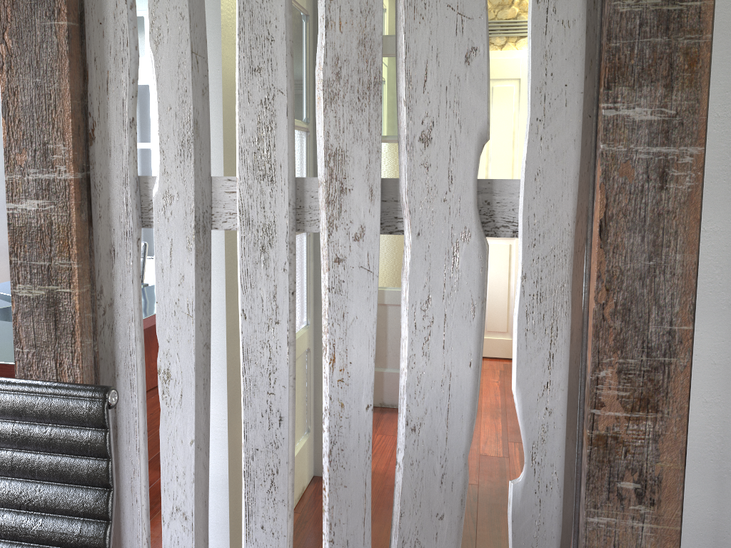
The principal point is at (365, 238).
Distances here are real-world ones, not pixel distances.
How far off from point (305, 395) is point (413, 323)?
5.32ft

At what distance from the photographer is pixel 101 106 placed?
55.6 inches

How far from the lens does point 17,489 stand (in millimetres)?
1131

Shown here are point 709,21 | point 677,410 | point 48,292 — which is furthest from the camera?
point 48,292

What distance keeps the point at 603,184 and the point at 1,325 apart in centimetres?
293

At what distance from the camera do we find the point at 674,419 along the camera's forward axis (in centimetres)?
120

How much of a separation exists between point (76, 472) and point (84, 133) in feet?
2.41

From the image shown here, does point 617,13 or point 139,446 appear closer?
point 617,13

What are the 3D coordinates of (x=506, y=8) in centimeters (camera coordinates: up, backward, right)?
(165, -454, 101)

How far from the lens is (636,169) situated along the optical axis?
117 centimetres

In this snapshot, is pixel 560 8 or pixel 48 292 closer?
pixel 560 8

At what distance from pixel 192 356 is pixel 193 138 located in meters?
0.49

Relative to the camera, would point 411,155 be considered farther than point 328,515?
No

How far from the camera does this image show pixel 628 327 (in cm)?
120

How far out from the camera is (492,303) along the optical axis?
4759mm

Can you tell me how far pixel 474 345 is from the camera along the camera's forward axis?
131cm

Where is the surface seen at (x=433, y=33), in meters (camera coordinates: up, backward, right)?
(0.41, -1.26, 0.14)

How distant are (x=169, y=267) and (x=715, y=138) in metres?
1.14

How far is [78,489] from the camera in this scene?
1114mm

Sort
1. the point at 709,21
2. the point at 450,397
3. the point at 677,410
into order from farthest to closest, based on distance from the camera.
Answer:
the point at 450,397, the point at 677,410, the point at 709,21

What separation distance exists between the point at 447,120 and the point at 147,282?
4199 millimetres

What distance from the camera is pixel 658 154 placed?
1.16 meters

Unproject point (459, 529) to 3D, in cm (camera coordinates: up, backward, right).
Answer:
(-62, -135, 20)
